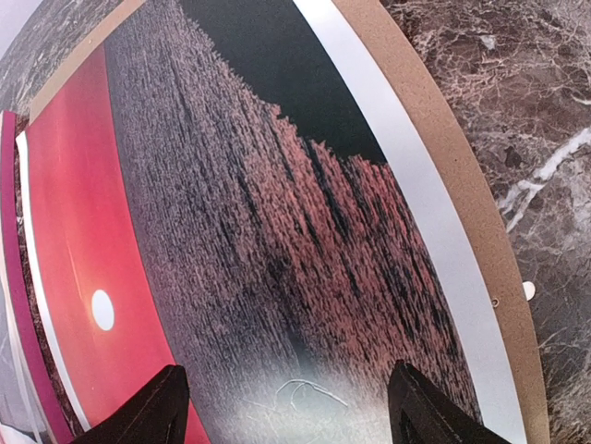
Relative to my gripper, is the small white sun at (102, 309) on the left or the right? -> left
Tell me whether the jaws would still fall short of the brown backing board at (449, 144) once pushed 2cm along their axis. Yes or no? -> yes
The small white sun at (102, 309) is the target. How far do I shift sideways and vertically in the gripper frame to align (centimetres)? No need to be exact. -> left: 12; down: 4
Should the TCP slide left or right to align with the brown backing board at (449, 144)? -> right
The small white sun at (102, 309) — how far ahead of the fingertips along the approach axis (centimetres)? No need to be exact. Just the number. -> 7
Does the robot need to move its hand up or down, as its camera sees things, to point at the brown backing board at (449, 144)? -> up
